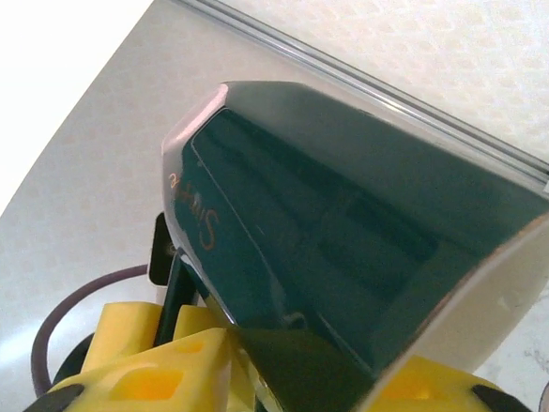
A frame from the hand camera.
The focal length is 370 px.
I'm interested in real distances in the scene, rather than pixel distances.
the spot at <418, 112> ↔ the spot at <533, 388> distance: 52.4cm
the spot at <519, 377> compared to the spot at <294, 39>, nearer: the spot at <519, 377>
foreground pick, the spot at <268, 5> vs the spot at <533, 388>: the spot at <533, 388>
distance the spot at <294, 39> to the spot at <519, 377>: 72.3cm
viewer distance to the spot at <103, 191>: 75.7cm
